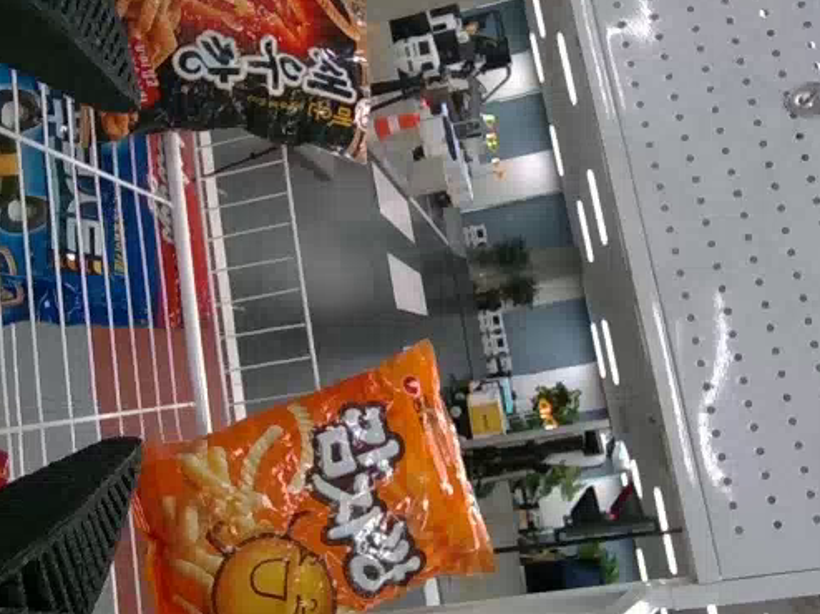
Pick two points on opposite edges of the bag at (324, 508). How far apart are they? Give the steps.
Physical size ≈ 21.6 cm
Edge pixels: (150, 575), (459, 457)
Size in the image = sqrt((459 - 150)^2 + (575 - 457)^2) = 331 px
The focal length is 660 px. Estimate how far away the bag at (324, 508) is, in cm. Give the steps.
Distance from the camera = focal length * physical size / size in the image = 660 * 21.6 / 331 = 43.1 cm
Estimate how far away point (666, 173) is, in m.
0.479
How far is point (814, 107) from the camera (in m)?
0.473
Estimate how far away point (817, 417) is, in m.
0.446
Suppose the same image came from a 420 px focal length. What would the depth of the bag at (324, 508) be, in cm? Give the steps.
Distance from the camera = focal length * physical size / size in the image = 420 * 21.6 / 331 = 27.4 cm
